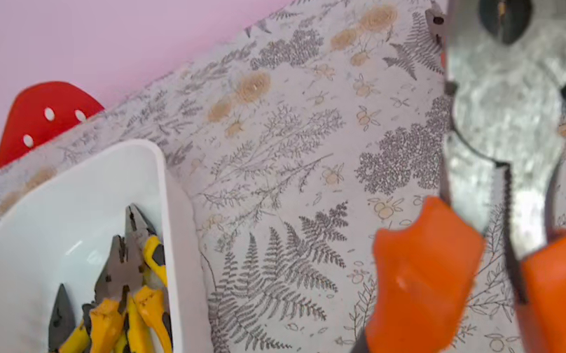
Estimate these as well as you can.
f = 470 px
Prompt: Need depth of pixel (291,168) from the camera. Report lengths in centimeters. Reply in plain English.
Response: About 38.5 cm from the camera.

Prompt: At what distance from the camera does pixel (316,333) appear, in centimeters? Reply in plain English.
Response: Depth: 29.7 cm.

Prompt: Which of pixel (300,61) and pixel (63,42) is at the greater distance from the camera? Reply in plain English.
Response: Pixel (63,42), I'd say.

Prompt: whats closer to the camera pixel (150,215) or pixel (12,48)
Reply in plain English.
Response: It's pixel (150,215).

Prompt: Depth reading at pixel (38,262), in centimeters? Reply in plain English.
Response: 42.2 cm from the camera.

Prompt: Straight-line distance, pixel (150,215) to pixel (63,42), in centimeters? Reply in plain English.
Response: Roughly 24.4 cm in a straight line.

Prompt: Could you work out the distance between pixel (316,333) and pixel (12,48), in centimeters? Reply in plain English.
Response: roughly 45.3 cm

